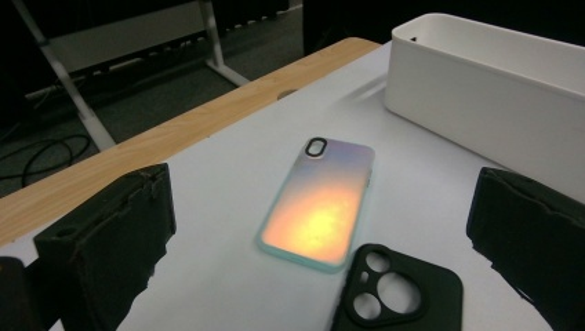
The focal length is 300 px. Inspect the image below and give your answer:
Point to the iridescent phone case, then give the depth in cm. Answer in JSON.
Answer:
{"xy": [319, 202], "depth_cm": 26.9}

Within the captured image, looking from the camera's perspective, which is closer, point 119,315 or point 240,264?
point 119,315

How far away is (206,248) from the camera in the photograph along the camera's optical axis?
243 millimetres

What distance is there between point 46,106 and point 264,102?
1.701 metres

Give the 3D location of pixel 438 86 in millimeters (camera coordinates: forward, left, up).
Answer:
(302, -149, 80)

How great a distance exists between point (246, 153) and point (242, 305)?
0.161 m

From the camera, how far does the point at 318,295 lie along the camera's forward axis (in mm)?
214

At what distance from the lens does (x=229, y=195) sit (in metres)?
0.284

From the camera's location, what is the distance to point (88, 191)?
1.050ft

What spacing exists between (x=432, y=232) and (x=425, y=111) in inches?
5.70

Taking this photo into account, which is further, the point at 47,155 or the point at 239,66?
the point at 239,66

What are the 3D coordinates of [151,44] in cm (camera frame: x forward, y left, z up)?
(147.9, 69.8, 60.0)

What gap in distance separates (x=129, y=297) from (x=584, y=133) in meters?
0.316

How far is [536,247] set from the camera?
0.221ft

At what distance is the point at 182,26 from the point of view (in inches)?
60.33

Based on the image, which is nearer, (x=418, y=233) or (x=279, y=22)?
(x=418, y=233)

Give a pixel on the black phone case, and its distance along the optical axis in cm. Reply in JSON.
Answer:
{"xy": [400, 293], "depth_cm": 20.7}

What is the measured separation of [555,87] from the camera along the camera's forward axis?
9.03 inches

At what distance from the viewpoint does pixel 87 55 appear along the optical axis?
1.331 metres
